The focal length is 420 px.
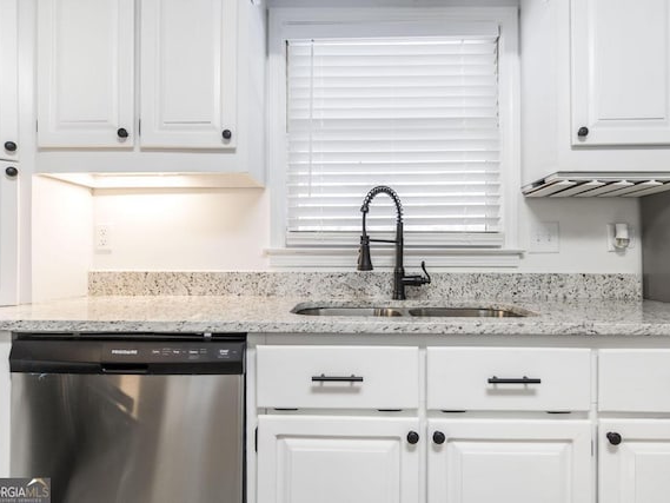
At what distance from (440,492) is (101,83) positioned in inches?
68.0

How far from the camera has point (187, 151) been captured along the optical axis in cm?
155

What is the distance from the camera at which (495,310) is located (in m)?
1.69

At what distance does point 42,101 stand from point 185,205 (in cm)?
61

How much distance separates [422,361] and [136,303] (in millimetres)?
1100

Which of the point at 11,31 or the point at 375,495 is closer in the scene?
the point at 375,495

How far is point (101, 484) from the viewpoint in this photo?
1219 mm

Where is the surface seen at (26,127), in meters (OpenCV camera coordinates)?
(-1.10, -0.44, 1.56)

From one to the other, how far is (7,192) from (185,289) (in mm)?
706

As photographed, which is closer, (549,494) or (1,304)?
(549,494)

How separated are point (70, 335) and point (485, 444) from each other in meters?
1.21

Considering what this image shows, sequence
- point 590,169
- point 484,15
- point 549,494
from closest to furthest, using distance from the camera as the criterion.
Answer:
point 549,494 < point 590,169 < point 484,15

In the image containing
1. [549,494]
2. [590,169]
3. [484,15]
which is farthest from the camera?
[484,15]

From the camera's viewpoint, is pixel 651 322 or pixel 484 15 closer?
pixel 651 322

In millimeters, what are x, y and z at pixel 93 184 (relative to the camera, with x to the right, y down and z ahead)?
(-1031, -287, 1856)

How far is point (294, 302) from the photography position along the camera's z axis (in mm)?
1711

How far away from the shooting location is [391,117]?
1.84m

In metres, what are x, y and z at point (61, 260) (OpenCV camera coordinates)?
(-1.10, 0.04, 1.75)

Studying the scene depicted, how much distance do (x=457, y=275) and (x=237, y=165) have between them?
39.2 inches

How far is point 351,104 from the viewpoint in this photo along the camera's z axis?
6.09ft

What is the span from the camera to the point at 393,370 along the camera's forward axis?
118cm

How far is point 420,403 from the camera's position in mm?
1171

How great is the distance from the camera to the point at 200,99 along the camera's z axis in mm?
1514
